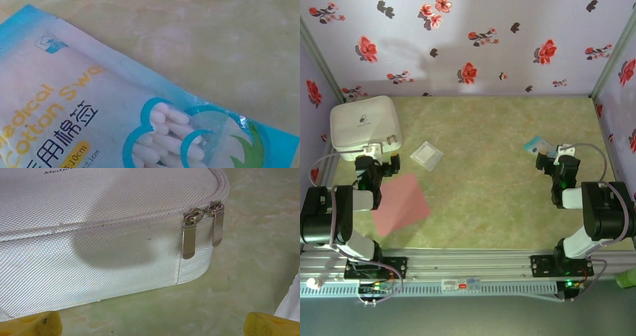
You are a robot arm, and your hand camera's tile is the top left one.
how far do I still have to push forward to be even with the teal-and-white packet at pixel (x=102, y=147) ~4.0 centimetres
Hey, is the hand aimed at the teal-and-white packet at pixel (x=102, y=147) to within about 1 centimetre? nope
